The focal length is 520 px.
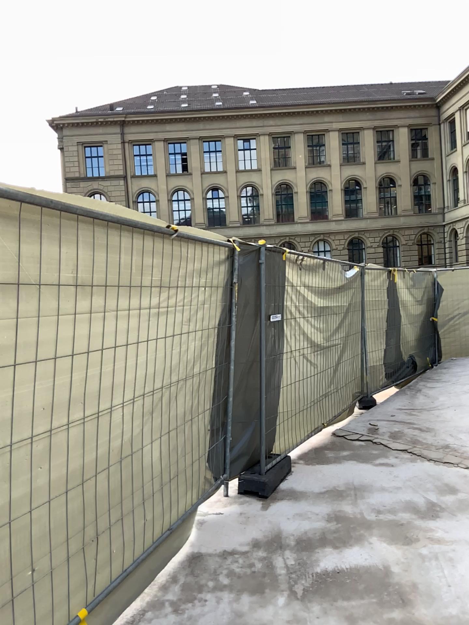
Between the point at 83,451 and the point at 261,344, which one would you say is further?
the point at 261,344

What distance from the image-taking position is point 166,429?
311 centimetres

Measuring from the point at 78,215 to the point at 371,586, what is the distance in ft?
7.80

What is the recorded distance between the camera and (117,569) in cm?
260

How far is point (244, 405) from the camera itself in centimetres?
420

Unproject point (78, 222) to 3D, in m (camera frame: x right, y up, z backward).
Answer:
(-0.66, 0.37, -2.19)

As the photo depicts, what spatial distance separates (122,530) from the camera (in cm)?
265

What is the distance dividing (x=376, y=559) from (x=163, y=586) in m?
1.22

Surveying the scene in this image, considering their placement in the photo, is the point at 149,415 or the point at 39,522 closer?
the point at 39,522

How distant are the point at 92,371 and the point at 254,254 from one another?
203cm

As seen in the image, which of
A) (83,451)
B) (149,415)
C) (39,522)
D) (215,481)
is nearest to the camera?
(39,522)

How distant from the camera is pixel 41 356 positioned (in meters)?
2.03

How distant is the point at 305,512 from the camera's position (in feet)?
12.2

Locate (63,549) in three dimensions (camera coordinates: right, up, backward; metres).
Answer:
(-0.73, -1.02, -2.21)

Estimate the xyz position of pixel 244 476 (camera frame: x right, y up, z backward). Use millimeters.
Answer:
(71, -1334, -4191)

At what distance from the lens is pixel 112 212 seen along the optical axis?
2.38m

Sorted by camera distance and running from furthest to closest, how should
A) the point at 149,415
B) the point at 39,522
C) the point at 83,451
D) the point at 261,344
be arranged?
the point at 261,344, the point at 149,415, the point at 83,451, the point at 39,522

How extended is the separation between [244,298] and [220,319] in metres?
0.31

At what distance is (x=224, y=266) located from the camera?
12.6ft

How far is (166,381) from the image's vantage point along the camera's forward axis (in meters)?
3.08

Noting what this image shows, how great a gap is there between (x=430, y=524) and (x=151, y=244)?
102 inches

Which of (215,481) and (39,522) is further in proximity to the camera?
(215,481)

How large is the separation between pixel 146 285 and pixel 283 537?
1853mm
